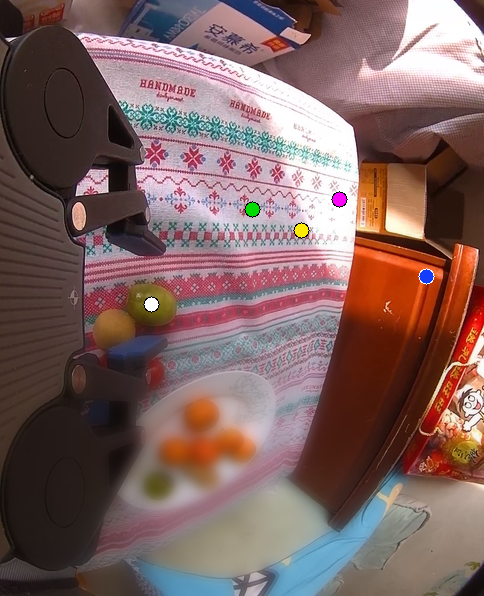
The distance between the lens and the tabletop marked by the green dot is 22 cm.
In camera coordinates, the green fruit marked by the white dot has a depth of 17 cm.
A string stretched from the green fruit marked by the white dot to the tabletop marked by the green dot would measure 12 cm.
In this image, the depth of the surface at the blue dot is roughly 26 cm.
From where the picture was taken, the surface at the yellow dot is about 27 cm away.
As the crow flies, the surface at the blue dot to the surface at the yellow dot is 16 cm.
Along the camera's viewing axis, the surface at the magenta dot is 28 cm out.
